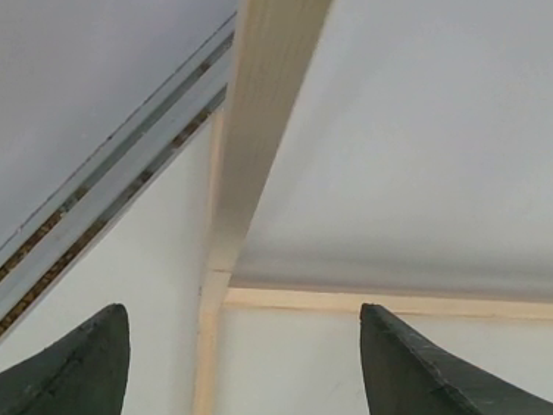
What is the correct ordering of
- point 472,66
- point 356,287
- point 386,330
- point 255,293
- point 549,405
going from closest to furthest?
point 549,405
point 386,330
point 255,293
point 356,287
point 472,66

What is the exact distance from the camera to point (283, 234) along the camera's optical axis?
0.429 meters

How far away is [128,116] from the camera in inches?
19.16

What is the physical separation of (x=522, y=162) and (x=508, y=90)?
0.065m

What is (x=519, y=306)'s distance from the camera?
0.414 metres

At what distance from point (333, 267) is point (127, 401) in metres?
0.174

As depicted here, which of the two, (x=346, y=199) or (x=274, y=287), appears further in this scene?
(x=346, y=199)

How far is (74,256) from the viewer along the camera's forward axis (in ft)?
1.360

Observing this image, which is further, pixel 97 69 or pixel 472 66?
pixel 472 66

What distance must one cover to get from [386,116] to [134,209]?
213mm

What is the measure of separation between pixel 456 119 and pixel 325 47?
0.123 meters

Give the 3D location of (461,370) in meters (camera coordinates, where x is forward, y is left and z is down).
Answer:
(0.098, -0.032, 0.028)

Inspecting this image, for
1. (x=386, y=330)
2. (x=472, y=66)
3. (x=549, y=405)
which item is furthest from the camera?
(x=472, y=66)

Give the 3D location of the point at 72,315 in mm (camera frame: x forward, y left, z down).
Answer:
(390, 142, 75)

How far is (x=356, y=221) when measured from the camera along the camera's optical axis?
1.442 feet

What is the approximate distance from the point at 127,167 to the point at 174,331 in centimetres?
14.4

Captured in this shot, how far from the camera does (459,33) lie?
0.509 m

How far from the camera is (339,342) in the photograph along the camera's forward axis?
16.05 inches

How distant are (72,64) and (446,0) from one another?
32.9 cm

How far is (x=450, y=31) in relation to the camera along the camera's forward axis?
50.8cm

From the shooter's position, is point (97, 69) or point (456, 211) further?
point (456, 211)

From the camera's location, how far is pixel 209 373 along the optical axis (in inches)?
15.20

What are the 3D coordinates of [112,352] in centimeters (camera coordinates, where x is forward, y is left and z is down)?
(12.7, 3.7, 3.3)
